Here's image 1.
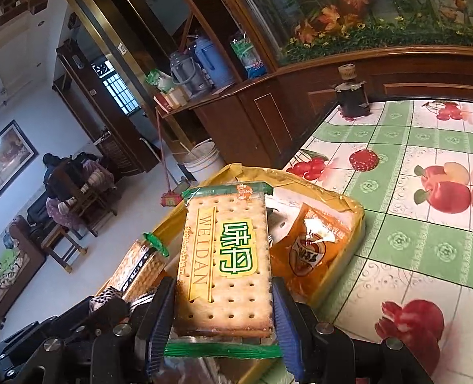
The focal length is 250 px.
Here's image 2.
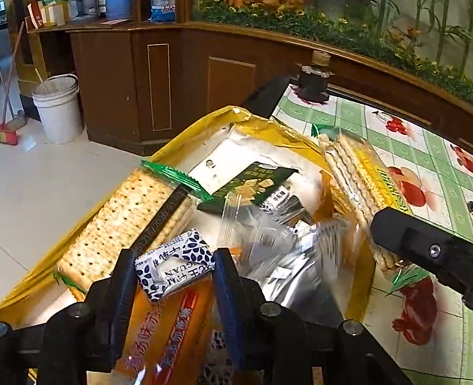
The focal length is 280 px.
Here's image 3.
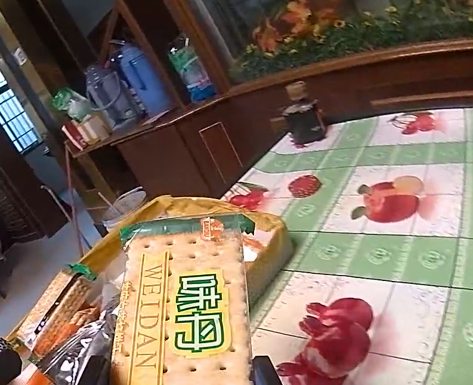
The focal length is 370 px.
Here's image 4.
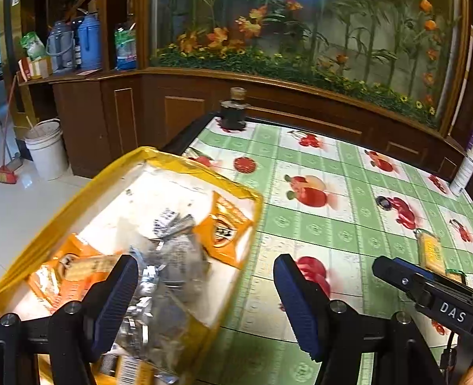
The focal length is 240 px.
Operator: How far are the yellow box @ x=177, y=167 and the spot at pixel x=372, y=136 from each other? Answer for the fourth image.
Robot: 48.0 inches
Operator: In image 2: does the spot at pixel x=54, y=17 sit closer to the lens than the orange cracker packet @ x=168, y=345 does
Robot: no
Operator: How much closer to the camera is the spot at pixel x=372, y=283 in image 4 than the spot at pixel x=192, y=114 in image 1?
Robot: 67.7 inches
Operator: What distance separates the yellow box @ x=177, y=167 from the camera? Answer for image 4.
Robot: 12.9 inches
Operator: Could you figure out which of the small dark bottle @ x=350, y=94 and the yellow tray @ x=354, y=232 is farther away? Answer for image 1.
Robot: the small dark bottle
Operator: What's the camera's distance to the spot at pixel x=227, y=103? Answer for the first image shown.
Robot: 53.5 inches
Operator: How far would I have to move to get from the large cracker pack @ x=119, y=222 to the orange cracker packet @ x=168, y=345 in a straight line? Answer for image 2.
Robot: 3.1 inches
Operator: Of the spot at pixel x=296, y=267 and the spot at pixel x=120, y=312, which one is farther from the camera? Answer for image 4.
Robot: the spot at pixel x=296, y=267
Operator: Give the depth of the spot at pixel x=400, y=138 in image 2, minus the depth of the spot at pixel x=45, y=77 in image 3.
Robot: -55.4 inches
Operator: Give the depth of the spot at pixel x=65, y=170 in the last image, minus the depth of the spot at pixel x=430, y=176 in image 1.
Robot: 51.0 inches
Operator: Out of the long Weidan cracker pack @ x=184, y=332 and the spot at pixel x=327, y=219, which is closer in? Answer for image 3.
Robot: the long Weidan cracker pack @ x=184, y=332
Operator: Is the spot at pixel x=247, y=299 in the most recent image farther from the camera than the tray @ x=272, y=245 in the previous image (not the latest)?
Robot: no
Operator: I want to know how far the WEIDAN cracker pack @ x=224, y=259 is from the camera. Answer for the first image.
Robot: 4.6 inches
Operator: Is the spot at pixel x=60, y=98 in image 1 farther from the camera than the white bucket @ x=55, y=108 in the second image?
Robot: yes
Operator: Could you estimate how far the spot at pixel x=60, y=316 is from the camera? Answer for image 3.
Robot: 11.9 inches
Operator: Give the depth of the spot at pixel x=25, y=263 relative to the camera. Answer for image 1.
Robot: 111.8 inches
